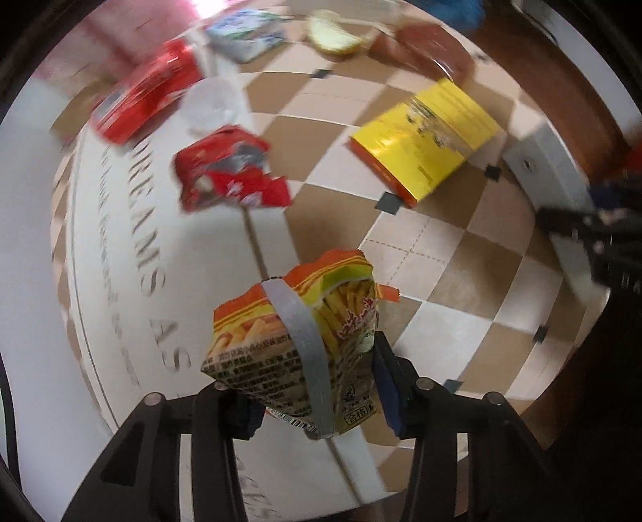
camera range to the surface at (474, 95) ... 0.116 meters
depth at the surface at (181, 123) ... 0.140 meters
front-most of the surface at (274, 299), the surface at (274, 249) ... the surface at (274, 299)
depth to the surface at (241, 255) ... 0.130 meters
